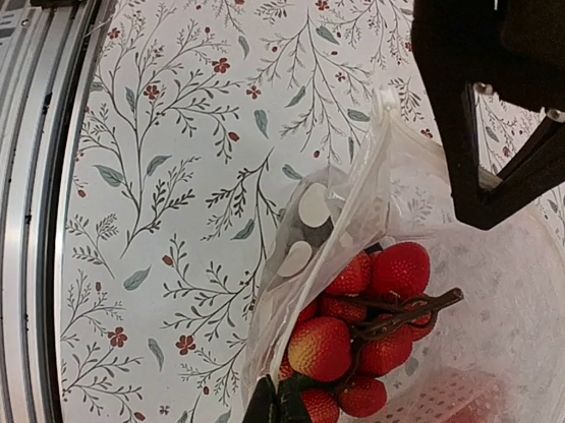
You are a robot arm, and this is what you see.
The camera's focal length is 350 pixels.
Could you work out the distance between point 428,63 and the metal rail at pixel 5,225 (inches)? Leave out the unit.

14.1

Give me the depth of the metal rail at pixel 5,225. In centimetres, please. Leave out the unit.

26.0

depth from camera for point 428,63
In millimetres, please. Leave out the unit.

77

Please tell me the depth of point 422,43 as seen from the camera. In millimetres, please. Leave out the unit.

72

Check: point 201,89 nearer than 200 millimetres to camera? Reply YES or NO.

NO

